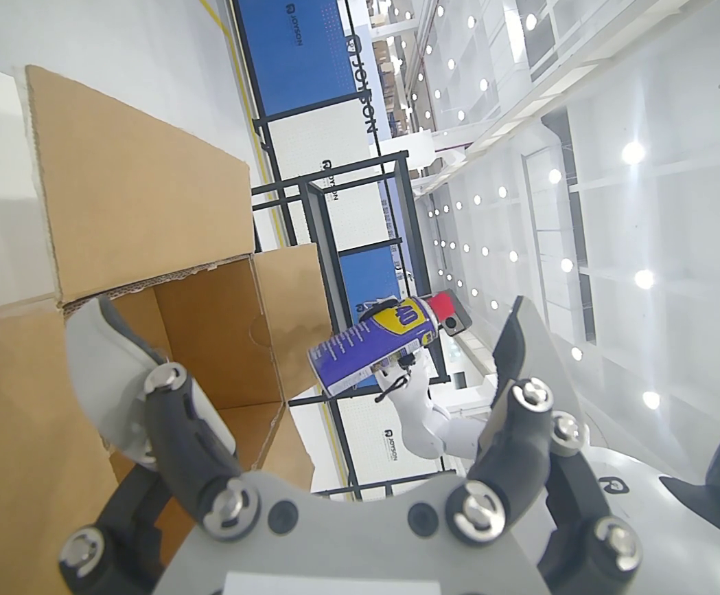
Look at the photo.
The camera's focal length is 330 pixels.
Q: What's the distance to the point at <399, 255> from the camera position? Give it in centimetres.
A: Maybe 310.1 centimetres.
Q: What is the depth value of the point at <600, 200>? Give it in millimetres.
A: It's 4011 millimetres away.
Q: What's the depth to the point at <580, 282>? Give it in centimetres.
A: About 465.3 centimetres.
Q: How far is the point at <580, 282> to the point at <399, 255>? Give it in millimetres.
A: It's about 3189 millimetres.
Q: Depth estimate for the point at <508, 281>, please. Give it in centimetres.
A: I'd say 599.4 centimetres.
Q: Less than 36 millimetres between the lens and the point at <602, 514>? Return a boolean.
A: False
